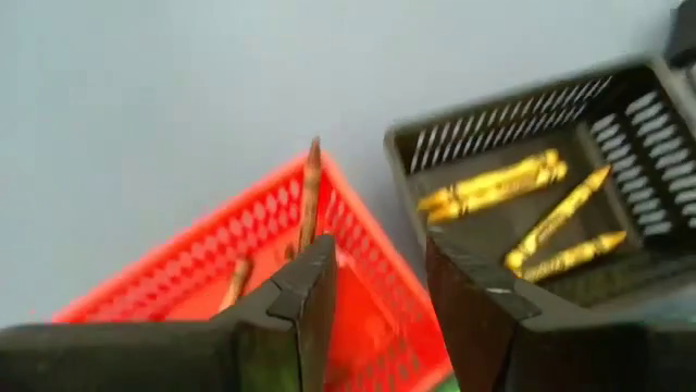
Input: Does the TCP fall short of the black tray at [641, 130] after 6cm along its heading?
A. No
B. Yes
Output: B
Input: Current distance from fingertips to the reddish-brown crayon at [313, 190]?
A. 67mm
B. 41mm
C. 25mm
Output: A
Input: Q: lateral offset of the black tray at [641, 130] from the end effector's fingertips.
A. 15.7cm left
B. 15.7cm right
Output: B
